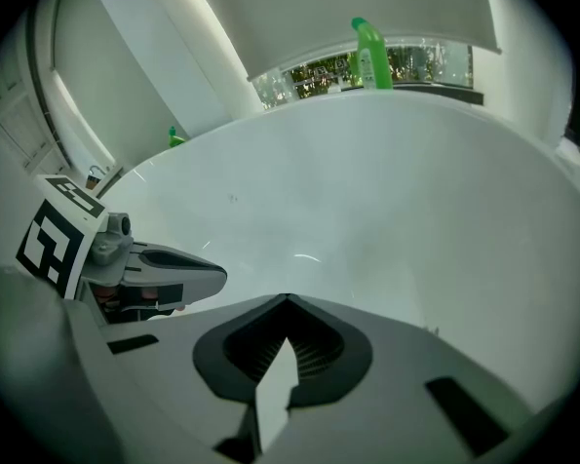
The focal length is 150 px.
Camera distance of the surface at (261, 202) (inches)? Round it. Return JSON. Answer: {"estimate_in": 15}
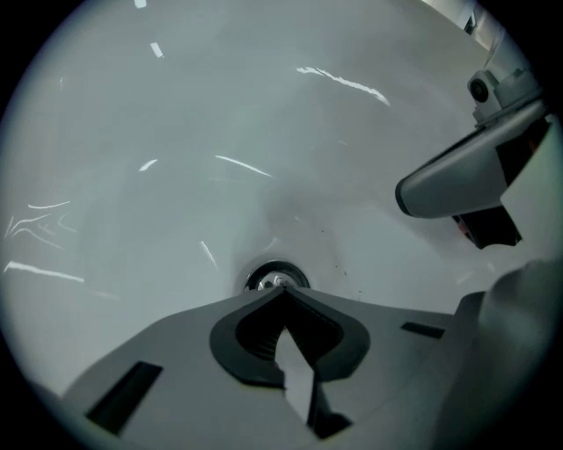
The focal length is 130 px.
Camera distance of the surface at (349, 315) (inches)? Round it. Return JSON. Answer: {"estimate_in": 2}
